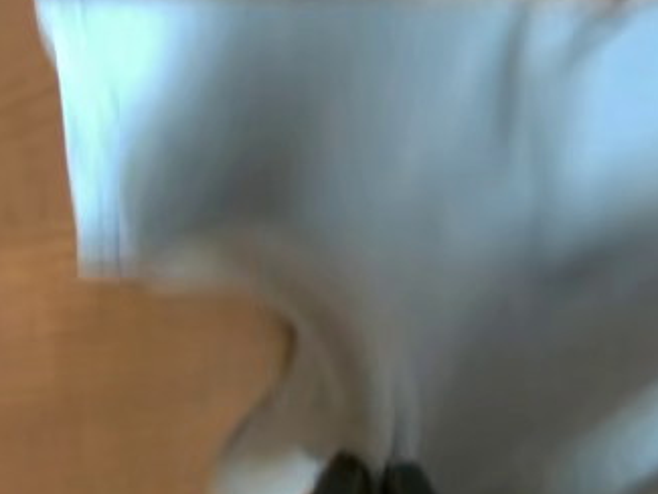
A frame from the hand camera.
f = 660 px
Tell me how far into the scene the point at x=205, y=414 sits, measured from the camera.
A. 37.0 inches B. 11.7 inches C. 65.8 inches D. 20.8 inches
B
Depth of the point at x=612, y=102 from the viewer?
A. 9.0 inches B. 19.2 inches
A
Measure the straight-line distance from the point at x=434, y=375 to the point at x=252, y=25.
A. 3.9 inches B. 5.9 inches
B
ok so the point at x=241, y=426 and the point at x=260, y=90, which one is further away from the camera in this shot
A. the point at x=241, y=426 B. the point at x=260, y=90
A
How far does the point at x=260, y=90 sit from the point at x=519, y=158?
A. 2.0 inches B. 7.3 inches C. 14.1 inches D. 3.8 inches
D
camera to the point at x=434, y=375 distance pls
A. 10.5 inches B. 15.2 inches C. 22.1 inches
A
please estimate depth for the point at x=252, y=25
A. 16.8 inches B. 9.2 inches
B
